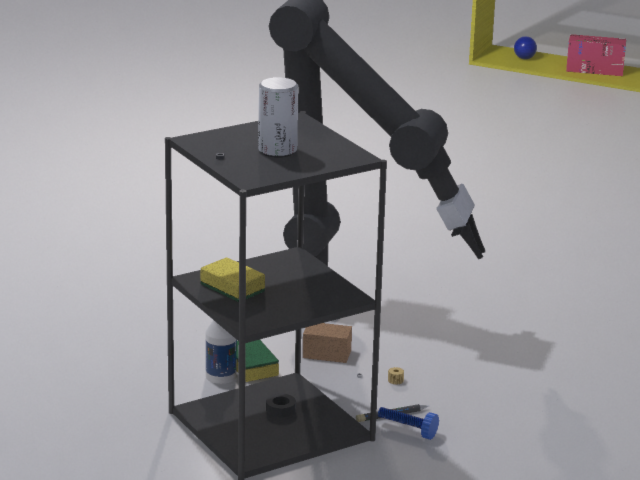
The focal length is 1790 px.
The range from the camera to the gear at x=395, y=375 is 3.4 metres.
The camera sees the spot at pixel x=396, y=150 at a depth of 3.4 metres.
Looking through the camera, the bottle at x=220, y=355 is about 3.4 metres away.
